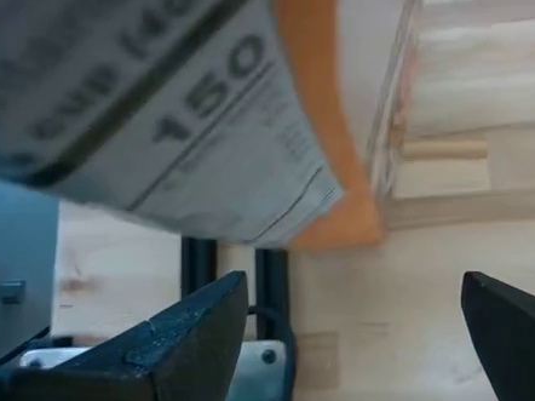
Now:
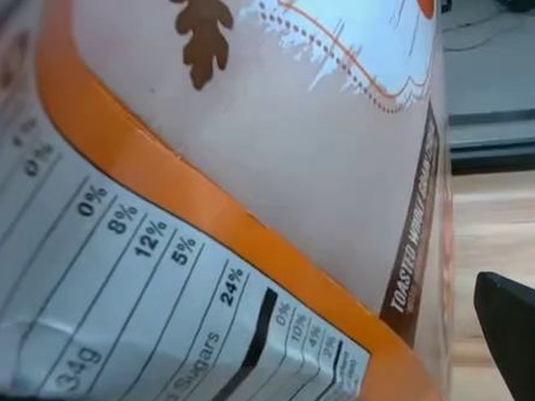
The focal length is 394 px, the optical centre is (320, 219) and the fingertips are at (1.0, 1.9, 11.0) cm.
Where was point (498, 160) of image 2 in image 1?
out of view
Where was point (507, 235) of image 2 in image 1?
[462, 40]
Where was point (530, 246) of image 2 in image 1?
[480, 51]
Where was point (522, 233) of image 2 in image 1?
[475, 37]
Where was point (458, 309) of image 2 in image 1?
[412, 115]
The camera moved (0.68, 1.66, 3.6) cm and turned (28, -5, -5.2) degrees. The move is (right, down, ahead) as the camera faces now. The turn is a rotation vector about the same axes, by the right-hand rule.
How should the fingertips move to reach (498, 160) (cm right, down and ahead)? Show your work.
Match in image 1: out of view, so can't triangulate
Depth ≈ 32.3 cm
Right of the camera = (x − centre x) × depth / focal length = (498 − 320) × 32.3 / 394 = 14.6 cm
Down from the camera = (y − centre y) × depth / focal length = (160 − 219) × 32.3 / 394 = -4.8 cm
Offset = (right, down, depth) − fingertips = (14.6, -4.8, 32.3) − (1.0, 1.9, 11.0) = (13.6, -6.7, 21.3) cm
Between the fingers? no
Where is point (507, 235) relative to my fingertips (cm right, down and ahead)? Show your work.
Match in image 1: (462, 40)
Lens distortion: small, but the point shifts too little to triangulate reliably
Depth ≈ 28.3 cm
Right of the camera ≈ 13.6 cm
Down from the camera ≈ 1.2 cm
Offset = (right, down, depth) − fingertips = (13.6, 1.2, 28.3) − (1.0, 1.9, 11.0) = (12.6, -0.7, 17.3) cm
Between the fingers? no
